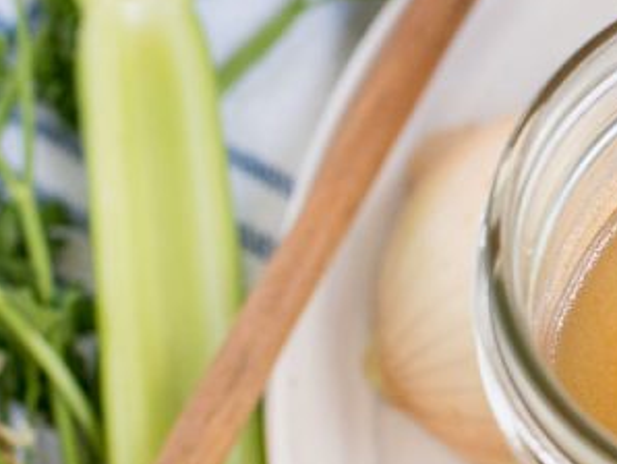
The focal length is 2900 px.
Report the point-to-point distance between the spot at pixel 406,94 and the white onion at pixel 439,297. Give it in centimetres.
4.0
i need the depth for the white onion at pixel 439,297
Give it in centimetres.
48.1
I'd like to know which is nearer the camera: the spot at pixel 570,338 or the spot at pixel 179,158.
spot at pixel 570,338
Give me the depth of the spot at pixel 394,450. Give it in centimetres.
49.2
